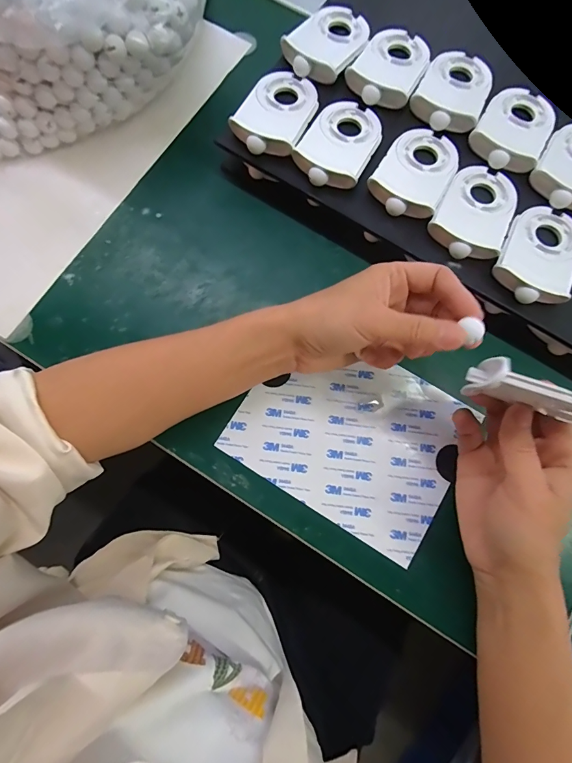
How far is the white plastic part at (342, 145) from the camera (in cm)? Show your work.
Edge pixels: (358, 104), (311, 184)
Physical size ≈ 7.8 cm
Size in pixels = √((358 − 311)² + (184 − 104)²) = 93 px
Focal length ≈ 390 px
Distance from the camera = focal length × physical size ÷ size in pixels = 390 × 7.8 ÷ 93 = 32.7 cm
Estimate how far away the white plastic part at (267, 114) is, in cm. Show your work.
Edge pixels: (306, 79), (249, 151)
Physical size ≈ 7.8 cm
Size in pixels = √((306 − 249)² + (151 − 79)²) = 92 px
Distance from the camera = focal length × physical size ÷ size in pixels = 390 × 7.8 ÷ 92 = 33.1 cm
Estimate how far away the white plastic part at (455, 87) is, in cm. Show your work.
Edge pixels: (477, 57), (434, 130)
Physical size ≈ 7.3 cm
Size in pixels = √((477 − 434)² + (130 − 57)²) = 85 px
Distance from the camera = focal length × physical size ÷ size in pixels = 390 × 7.3 ÷ 85 = 33.5 cm
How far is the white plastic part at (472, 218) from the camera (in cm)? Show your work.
Edge pixels: (501, 173), (453, 258)
Physical size ≈ 7.9 cm
Size in pixels = √((501 − 453)² + (258 − 173)²) = 98 px
Distance from the camera = focal length × physical size ÷ size in pixels = 390 × 7.9 ÷ 98 = 31.4 cm
